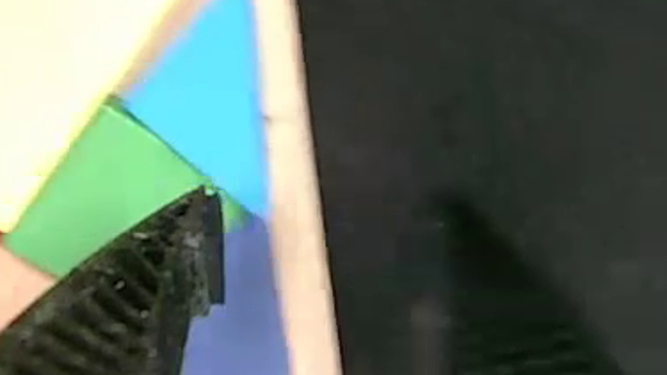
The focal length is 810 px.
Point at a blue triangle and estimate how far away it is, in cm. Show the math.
Pixel: (196, 96)
Endpoints: (125, 103), (258, 92)
Span in the image = sqrt((258 - 125)^2 + (103 - 92)^2) = 133 px
Physical span: about 2.7 cm
Distance = focal length * physical span / span in the image = 810 * 2.7 / 133 = 16.4 cm
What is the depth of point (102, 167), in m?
0.161
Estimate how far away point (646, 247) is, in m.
0.202
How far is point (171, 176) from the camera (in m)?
0.165
